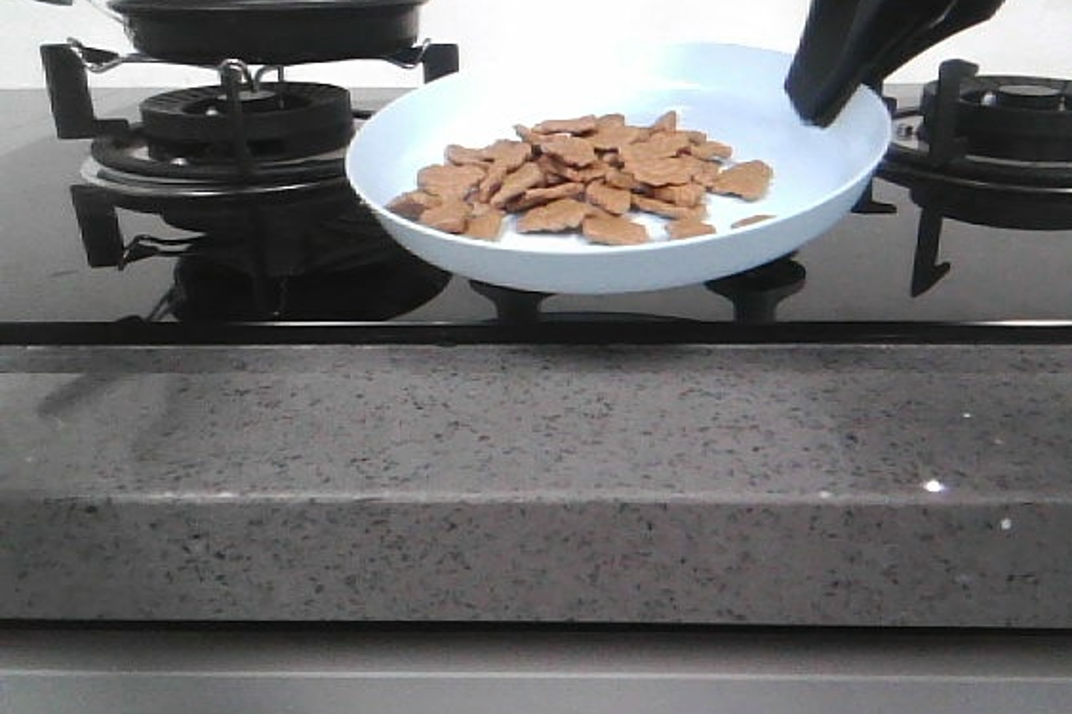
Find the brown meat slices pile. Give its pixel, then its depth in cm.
(629, 179), 30.2 cm
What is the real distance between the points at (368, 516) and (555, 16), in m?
0.616
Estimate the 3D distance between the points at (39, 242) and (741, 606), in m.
0.836
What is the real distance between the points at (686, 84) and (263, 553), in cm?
25.6
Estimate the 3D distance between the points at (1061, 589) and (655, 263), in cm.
13.4
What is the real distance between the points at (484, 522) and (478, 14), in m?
0.622
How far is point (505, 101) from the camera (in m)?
0.394
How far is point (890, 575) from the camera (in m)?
0.240
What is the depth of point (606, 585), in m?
0.242
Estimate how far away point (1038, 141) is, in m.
0.468
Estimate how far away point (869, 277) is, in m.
0.488
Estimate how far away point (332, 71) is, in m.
0.788
